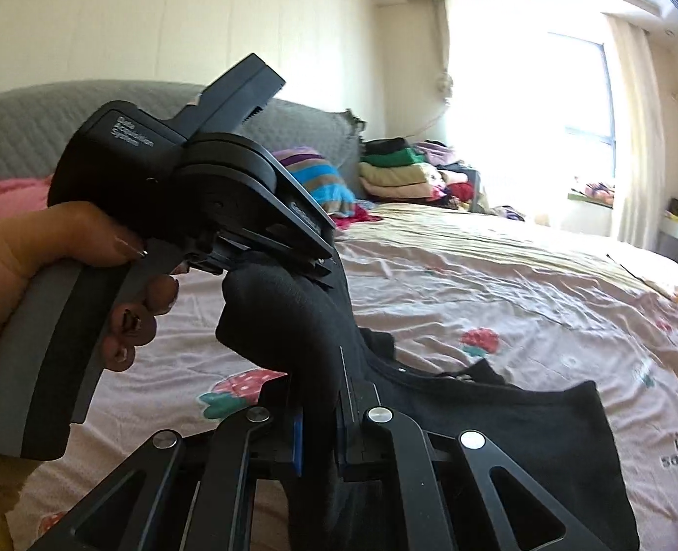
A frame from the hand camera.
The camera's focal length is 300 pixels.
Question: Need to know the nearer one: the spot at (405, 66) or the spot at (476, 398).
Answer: the spot at (476, 398)

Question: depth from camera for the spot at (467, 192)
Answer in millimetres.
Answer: 2133mm

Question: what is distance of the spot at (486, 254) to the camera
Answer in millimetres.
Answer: 786mm

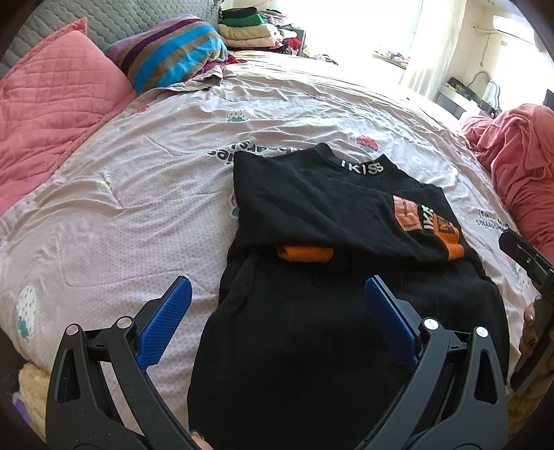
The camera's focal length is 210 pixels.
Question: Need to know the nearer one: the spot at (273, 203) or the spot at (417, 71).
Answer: the spot at (273, 203)

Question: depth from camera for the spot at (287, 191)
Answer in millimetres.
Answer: 245mm

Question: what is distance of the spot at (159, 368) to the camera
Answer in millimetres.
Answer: 122mm

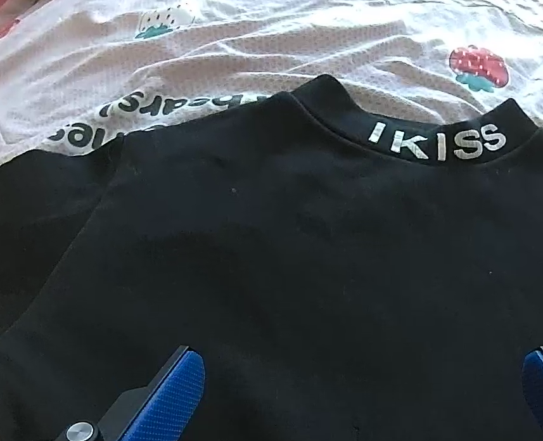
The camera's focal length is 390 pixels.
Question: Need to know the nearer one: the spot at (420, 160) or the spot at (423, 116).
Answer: the spot at (420, 160)

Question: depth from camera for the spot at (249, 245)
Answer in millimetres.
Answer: 181mm

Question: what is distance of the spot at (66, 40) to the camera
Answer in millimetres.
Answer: 328mm

